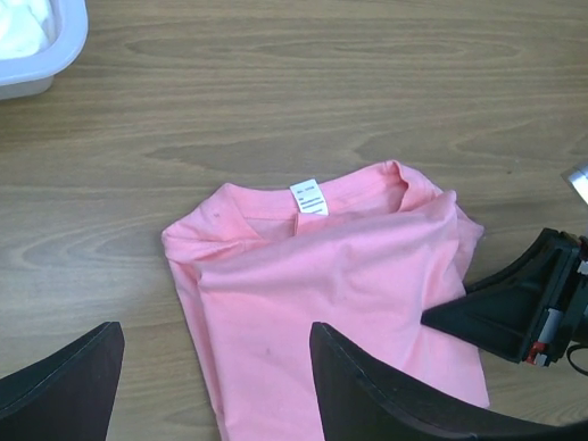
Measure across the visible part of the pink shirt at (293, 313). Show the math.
Actual span ~ 25.4 cm
Edge pixels: (193, 342), (469, 263)
Span in pixels = sqrt((469 - 193)**2 + (342 - 263)**2) = 287 px
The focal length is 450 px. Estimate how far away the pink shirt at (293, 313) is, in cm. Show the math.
Depth = focal length * actual span / span in pixels = 450 * 25.4 / 287 = 39.8 cm
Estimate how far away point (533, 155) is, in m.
0.449
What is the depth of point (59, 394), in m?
0.097
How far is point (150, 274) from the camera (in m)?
0.371
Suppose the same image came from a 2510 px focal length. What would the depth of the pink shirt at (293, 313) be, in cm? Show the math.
Depth = focal length * actual span / span in pixels = 2510 * 25.4 / 287 = 222.1 cm
